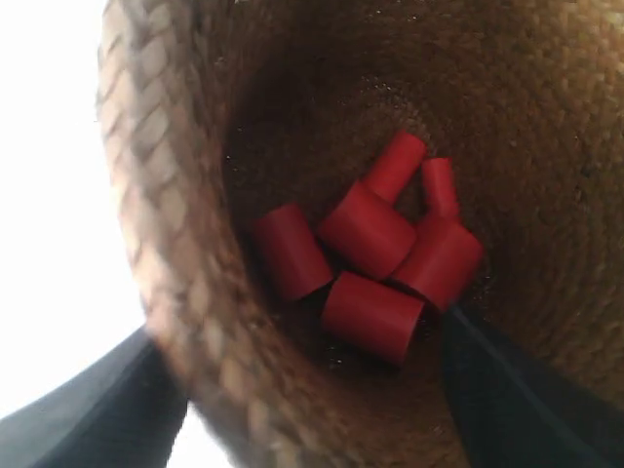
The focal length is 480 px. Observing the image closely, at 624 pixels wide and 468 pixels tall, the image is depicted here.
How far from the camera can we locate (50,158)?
1.049 ft

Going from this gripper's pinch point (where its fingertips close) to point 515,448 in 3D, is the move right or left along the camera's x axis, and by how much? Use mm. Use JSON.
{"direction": "right", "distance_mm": 33}

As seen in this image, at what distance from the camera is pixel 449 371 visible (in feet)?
0.37

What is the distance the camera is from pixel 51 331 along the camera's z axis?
299 millimetres

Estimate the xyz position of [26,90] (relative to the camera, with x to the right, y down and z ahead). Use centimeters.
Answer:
(-19.0, -8.2, 32.5)

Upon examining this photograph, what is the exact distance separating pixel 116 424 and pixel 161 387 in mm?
19

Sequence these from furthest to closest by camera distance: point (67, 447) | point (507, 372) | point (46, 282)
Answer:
1. point (46, 282)
2. point (507, 372)
3. point (67, 447)

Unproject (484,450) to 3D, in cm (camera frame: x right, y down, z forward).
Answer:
(3.4, 4.7, 9.5)

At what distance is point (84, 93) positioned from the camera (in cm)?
33.5

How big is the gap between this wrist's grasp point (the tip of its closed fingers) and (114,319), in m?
0.23

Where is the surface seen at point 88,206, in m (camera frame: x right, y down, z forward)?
(-0.147, -0.004, 0.320)

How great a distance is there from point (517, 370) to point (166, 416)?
0.232ft

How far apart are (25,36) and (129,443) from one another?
0.34 metres

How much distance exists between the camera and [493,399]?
9.0 cm

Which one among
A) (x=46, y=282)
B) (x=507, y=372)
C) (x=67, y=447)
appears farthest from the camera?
(x=46, y=282)

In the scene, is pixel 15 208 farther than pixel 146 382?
Yes

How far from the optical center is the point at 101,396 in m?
0.08

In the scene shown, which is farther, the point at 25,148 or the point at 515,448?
the point at 25,148

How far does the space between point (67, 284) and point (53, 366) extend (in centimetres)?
5.0

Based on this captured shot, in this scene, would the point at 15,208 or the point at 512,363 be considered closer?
the point at 512,363

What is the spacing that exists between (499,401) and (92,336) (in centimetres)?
28.0

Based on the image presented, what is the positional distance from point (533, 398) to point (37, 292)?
30.5 cm

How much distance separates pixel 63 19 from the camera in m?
0.34

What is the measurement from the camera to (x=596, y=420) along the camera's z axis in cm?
7.0

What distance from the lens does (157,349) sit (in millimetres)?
94

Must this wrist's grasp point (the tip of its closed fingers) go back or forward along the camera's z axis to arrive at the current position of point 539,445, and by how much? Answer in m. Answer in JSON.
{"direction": "back", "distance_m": 0.047}

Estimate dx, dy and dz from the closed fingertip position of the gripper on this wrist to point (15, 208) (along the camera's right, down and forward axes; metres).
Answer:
(-0.189, -0.035, 0.188)
